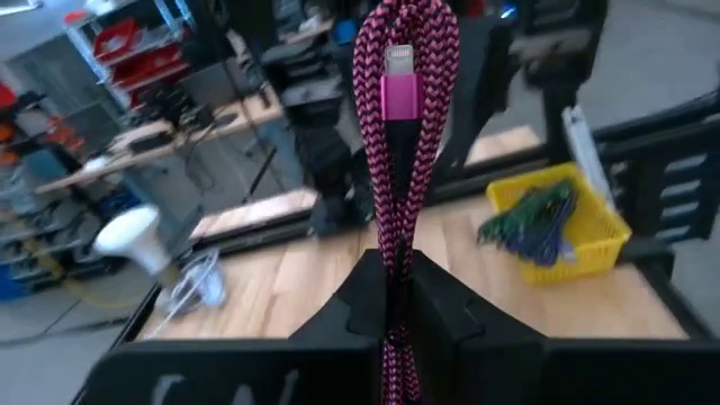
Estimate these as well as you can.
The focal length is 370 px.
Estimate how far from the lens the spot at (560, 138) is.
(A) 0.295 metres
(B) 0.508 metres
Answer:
B
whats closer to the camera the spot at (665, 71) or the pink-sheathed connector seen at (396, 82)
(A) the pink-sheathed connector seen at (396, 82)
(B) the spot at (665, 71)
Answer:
A
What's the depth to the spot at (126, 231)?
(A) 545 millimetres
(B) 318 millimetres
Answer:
A
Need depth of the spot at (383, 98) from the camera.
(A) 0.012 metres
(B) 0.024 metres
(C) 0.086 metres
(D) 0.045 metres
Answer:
C
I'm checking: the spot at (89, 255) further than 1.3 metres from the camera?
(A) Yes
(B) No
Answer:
A
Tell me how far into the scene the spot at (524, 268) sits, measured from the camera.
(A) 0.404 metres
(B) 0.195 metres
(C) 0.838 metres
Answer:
A
